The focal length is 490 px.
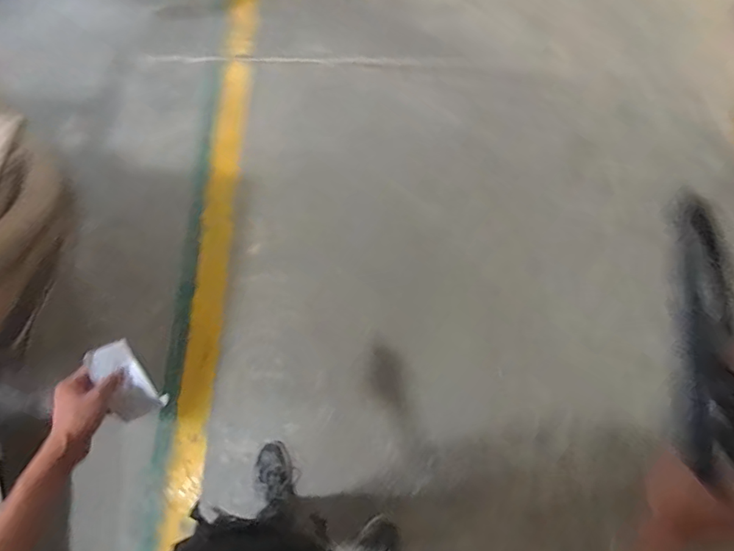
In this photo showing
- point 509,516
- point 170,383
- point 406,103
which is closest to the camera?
point 509,516

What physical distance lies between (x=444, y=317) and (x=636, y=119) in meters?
1.299

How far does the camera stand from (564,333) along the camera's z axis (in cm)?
160.6

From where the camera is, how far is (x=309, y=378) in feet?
5.024

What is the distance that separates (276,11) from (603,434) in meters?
1.949

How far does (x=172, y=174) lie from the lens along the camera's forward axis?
1809 millimetres

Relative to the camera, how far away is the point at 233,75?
1.956 metres

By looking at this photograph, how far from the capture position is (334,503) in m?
1.404

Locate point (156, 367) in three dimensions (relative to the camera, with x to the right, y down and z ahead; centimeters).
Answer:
(-69.6, 30.3, 161.0)

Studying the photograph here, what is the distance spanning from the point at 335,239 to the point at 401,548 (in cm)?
97.4

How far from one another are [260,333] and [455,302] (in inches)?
26.09

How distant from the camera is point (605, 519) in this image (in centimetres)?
139.3

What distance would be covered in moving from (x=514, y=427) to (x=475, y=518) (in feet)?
0.927

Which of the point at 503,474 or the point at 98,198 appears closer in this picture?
the point at 503,474

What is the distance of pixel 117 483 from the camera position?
4.809ft

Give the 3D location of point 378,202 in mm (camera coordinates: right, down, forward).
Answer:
(42, -271, 1797)

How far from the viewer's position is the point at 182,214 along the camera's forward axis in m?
1.803

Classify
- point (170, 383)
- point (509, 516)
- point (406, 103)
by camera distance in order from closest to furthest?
point (509, 516)
point (170, 383)
point (406, 103)

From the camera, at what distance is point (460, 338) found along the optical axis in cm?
159.6

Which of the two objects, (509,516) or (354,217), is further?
(354,217)

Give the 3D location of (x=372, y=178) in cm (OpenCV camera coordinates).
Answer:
(2.2, -36.4, 182.5)

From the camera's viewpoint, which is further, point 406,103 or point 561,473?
point 406,103

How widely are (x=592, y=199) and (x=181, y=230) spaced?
1.526 m
